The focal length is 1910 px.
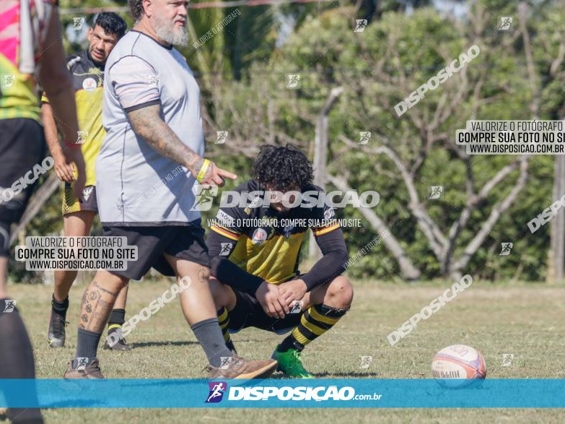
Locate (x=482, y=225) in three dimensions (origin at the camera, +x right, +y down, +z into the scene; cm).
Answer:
(304, 20, 2905)

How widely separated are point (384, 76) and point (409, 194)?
183 centimetres

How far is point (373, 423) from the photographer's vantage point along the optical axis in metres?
8.83

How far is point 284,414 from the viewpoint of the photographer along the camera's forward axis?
9.27 meters

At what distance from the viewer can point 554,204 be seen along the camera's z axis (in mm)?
28057

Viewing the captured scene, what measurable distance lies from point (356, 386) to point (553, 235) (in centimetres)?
1788

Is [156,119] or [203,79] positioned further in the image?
[203,79]

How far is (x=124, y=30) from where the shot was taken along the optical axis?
14859 millimetres

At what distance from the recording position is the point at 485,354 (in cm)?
1423

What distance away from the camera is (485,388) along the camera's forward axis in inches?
428

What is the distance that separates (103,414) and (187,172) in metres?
1.76

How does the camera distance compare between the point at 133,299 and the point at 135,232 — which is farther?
the point at 133,299

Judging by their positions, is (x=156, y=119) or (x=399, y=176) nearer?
(x=156, y=119)

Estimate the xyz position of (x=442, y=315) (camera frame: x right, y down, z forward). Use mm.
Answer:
(1772, 1141, 21131)

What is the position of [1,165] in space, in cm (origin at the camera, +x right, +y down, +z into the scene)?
(-105, -18, 716)

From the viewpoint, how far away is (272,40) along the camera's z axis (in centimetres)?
4416

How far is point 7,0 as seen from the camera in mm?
7150

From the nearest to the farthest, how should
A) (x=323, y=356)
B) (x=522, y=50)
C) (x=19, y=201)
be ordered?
(x=19, y=201)
(x=323, y=356)
(x=522, y=50)

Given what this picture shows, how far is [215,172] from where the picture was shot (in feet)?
29.9

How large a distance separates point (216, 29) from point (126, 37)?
25.3 m

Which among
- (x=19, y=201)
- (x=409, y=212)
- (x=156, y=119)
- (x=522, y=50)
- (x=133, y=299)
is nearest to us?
(x=19, y=201)

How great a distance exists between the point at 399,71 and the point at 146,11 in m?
18.5

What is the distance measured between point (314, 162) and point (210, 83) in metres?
4.05
